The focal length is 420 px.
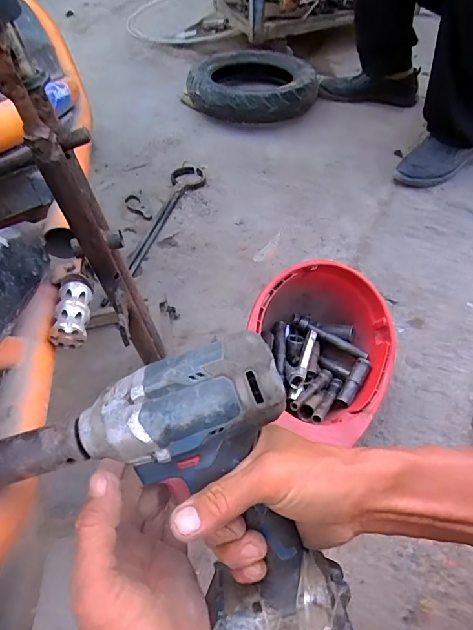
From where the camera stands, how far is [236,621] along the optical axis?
26.2 cm

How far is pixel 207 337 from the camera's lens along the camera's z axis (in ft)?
2.417

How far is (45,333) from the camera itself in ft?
1.296

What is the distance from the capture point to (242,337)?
0.254 meters

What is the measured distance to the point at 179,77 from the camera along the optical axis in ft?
4.025

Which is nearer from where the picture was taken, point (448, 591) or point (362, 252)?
point (448, 591)

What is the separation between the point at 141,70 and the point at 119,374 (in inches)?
41.65

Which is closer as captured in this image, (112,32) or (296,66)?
(296,66)

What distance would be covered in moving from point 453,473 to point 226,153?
3.044 ft

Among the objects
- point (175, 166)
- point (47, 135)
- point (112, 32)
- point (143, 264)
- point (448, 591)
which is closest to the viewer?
point (47, 135)

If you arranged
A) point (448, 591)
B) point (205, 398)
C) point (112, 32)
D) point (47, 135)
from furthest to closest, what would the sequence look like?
point (112, 32)
point (448, 591)
point (47, 135)
point (205, 398)

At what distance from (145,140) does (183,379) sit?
993mm

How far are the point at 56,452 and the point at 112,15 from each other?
5.805ft

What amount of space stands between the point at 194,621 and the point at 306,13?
4.772 ft

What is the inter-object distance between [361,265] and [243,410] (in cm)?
65.7

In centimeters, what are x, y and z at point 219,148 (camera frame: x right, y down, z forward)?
(-4.4, -42.5, 105.9)

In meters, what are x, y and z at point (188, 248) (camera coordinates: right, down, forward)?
(-0.100, -0.137, 0.862)

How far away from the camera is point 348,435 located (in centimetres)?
53.3

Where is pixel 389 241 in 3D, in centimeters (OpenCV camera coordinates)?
(32.1, -15.4, 87.5)

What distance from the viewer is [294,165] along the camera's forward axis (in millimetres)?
1016

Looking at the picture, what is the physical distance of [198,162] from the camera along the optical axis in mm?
1030

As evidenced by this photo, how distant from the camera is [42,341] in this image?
388 mm

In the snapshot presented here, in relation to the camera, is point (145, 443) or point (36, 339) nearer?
point (145, 443)
